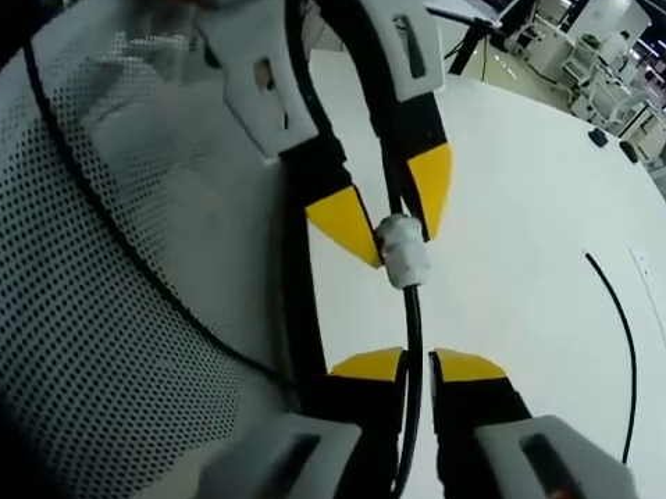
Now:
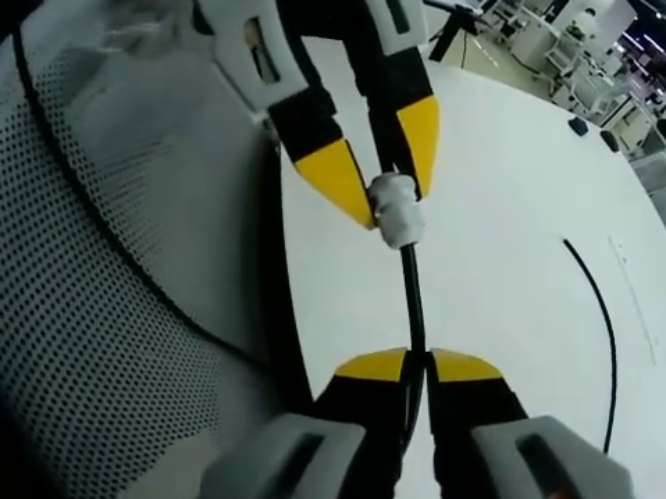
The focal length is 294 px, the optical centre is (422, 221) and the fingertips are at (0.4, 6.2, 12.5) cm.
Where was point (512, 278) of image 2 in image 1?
[534, 292]
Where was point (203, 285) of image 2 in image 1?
[225, 299]
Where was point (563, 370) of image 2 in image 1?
[584, 381]
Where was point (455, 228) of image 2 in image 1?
[476, 243]
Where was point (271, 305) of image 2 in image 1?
[295, 321]
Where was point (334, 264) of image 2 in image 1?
[359, 279]
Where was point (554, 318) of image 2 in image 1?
[575, 332]
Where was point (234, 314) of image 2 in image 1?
[257, 329]
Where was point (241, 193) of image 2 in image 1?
[264, 208]
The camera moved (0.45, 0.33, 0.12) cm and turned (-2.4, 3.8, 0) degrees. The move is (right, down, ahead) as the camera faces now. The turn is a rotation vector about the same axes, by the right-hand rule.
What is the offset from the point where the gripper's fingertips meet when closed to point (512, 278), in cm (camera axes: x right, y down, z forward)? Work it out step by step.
In image 1: (534, 292)
Lens distortion: small
Without the rotation = (534, 292) rotated by (2.4, -3.8, 0) degrees = (511, 278)
Shift in x = 511 - 512 = -1 px, too small to triangulate
Depth: about 33.2 cm
Right of the camera: about 10.6 cm
Down from the camera: about 6.8 cm
Offset = (right, down, depth) - fingertips = (10.6, 6.8, 33.2) - (0.4, 6.2, 12.5) = (10.2, 0.6, 20.7) cm
Is that point where the fingertips would close? no
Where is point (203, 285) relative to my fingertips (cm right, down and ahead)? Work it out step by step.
In image 1: (225, 299)
Lens distortion: too large to triangulate
Depth: about 18.1 cm
Right of the camera: about -17.3 cm
Down from the camera: about 5.1 cm
Offset = (right, down, depth) - fingertips = (-17.3, 5.1, 18.1) - (0.4, 6.2, 12.5) = (-17.7, -1.1, 5.6) cm
Is that point where the fingertips would close? no
